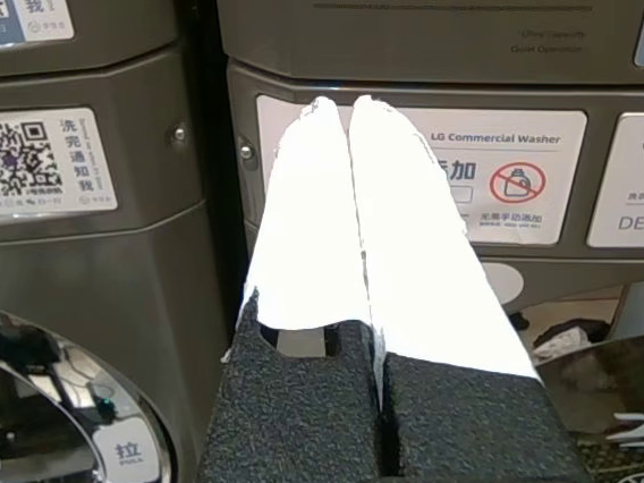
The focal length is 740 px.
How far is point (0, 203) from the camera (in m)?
0.521
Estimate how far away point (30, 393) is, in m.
0.680
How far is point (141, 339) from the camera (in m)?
0.624
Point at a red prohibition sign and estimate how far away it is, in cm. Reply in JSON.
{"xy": [516, 183], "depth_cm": 46.6}
